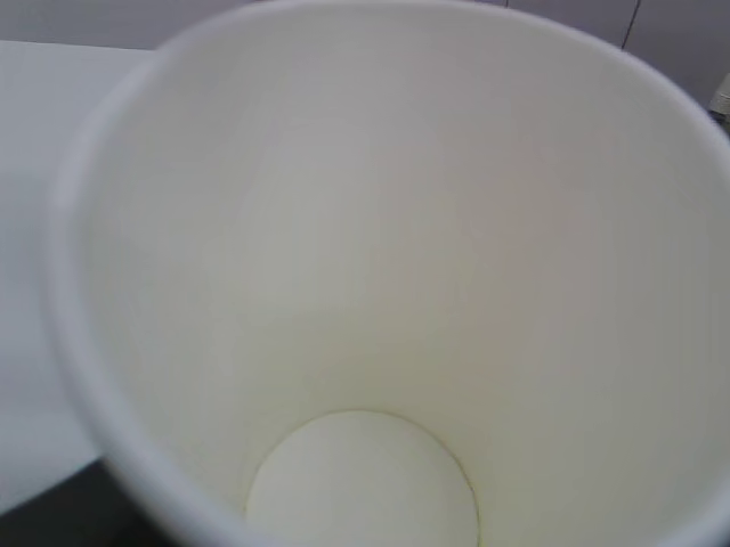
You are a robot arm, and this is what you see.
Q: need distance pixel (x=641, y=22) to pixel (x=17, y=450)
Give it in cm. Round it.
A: 142
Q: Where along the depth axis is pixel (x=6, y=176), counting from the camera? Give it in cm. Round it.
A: 31
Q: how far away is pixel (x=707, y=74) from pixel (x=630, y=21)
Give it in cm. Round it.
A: 25
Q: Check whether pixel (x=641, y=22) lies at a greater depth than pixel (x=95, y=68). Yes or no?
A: Yes
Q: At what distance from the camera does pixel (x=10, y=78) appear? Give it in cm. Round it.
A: 40
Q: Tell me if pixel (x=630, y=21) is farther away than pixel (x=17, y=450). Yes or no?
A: Yes
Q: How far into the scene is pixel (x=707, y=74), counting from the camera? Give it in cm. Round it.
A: 133
